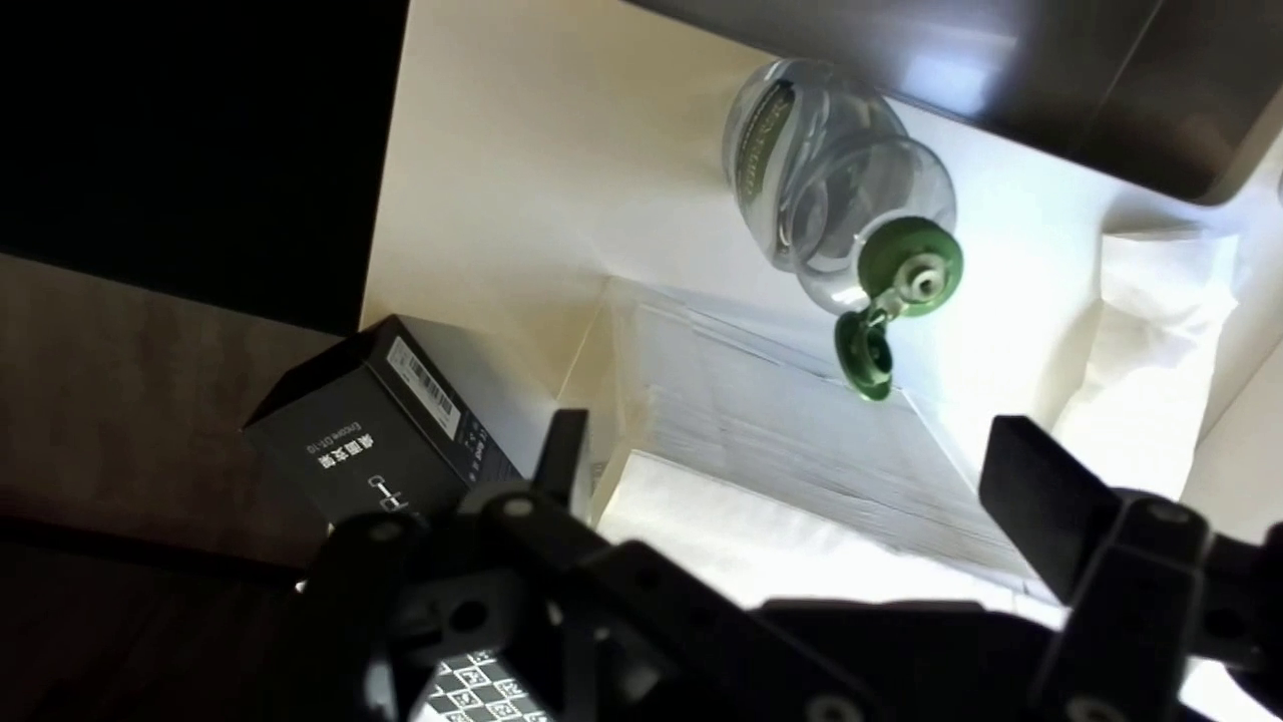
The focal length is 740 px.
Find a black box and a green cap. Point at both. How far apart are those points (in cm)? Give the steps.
Black box: pixel (363, 427), depth ≈ 41.1 cm
Green cap: pixel (910, 254), depth ≈ 21.8 cm
Difference across the image ≈ 24.6 cm
Depth difference = 41.1 − 21.8 = 19.3 cm
Distance = √(difference across the image² + depth difference²) = √(24.6² + 19.3²) = 31.3 cm
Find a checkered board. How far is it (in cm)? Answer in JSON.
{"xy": [474, 690], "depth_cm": 49.3}
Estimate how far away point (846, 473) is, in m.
0.368
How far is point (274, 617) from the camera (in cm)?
150.6
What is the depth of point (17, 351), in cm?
136.9
